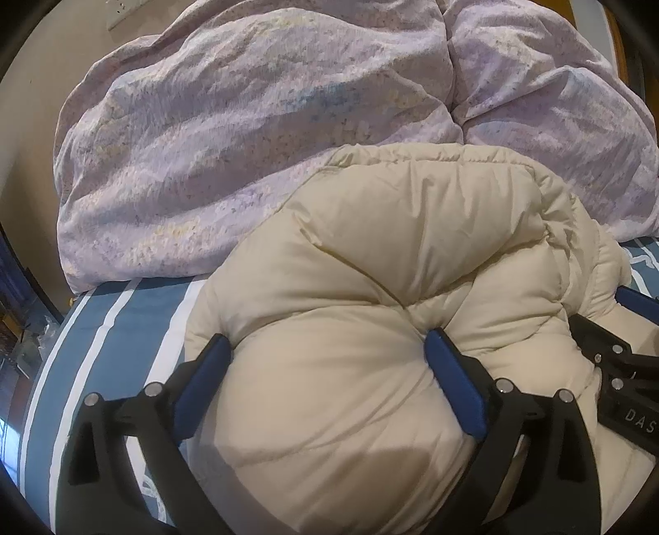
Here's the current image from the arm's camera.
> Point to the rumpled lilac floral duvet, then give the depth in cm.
(255, 124), 19 centimeters
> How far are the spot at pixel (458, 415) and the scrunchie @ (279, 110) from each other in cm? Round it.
Scrunchie not found
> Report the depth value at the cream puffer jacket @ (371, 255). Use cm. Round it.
10 centimeters
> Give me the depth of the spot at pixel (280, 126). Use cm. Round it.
19 centimeters
